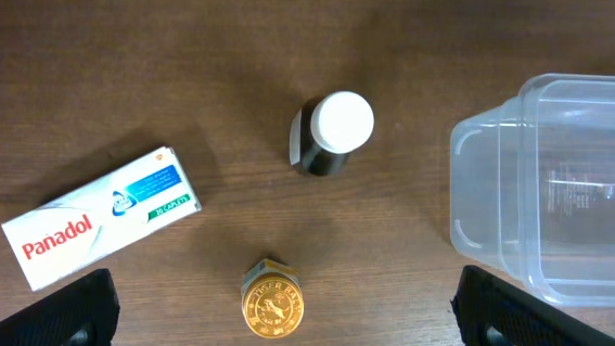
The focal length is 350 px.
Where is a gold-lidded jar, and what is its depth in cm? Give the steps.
Pixel: (273, 298)
Opposite edges: (241, 298), (303, 298)
Span in pixels = 303 - 241 = 62 px
Physical span: about 4.0 cm
Depth = focal length * physical span / span in pixels = 350 * 4.0 / 62 = 22.6 cm
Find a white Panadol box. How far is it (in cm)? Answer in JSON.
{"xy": [99, 230], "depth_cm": 23.7}
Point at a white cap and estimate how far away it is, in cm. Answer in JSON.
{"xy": [334, 130], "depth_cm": 17.8}
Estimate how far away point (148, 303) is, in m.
0.265
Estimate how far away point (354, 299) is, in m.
0.282
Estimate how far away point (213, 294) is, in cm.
27.1
